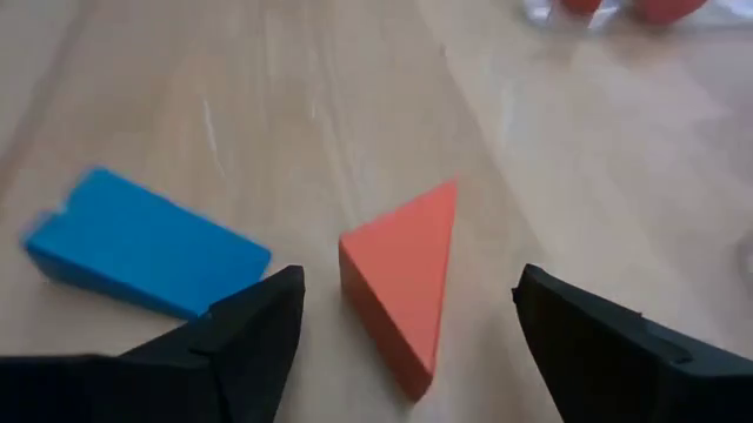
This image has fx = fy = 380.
Which way would you flick the blue block located at (x=124, y=246), right or left from the camera's view, to shrink its gap to the orange block located at (x=395, y=248)?
[A] right
[B] left
A
In the camera image, the orange block located at (x=395, y=248) is present on which side of the blue block located at (x=124, y=246): left or right?
[A] left
[B] right
B
